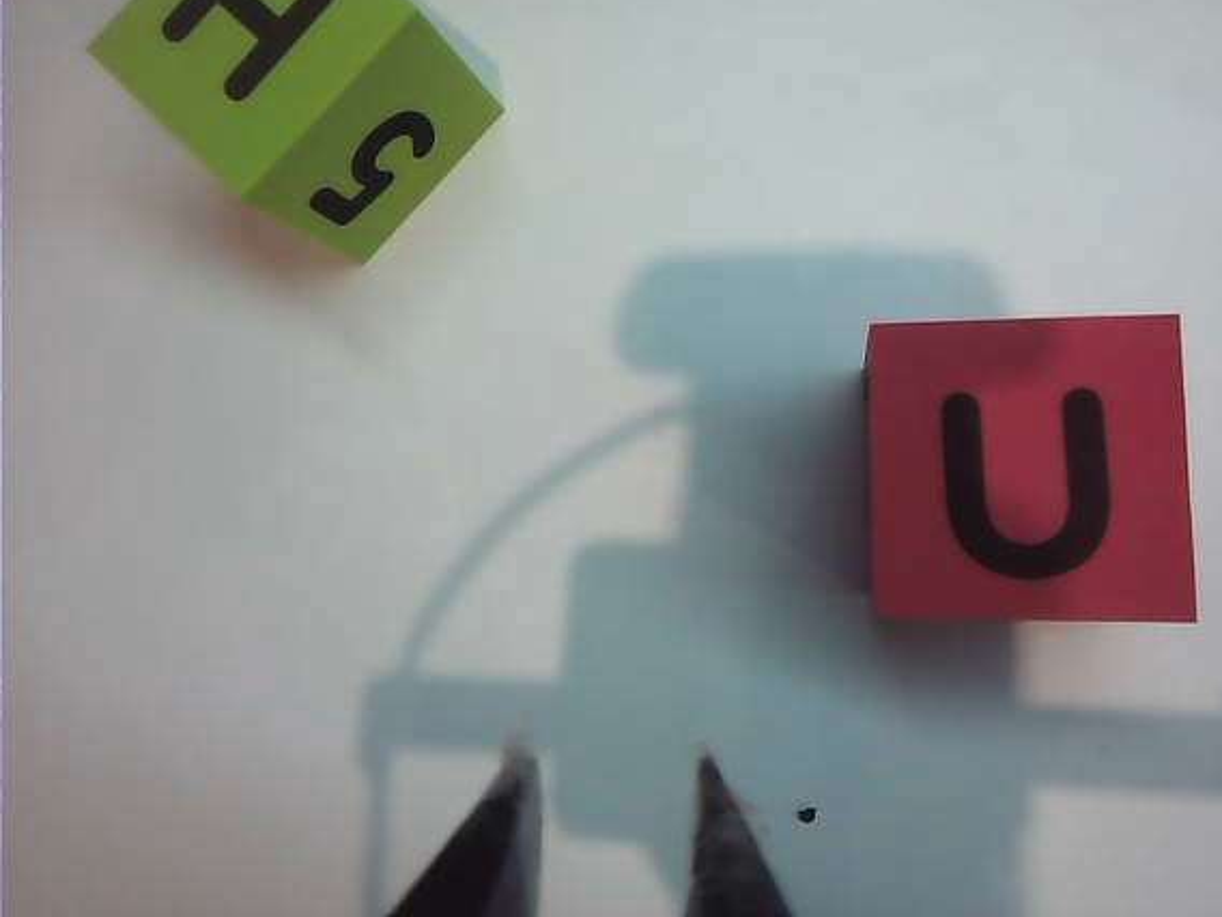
Q1. Seen from behind a backlit sign showing this photo, does the green block near column 270, row 46 appear to the left or right of the red block near column 1029, row 487?
A1. right

Q2. To correct an aim that landed on the green block near column 270, row 46 when the red block near column 1029, row 487 was the target, which way in the image should it move, left or right?
A2. right

Q3. Reading the image line by line, starting at the top like a page of text, which of the red block near column 1029, row 487 or the green block near column 270, row 46 comes later?
A3. the red block

Q4. After mirroring the image top-to-bottom, which would appear higher, the red block near column 1029, row 487 or the green block near column 270, row 46?
A4. the red block

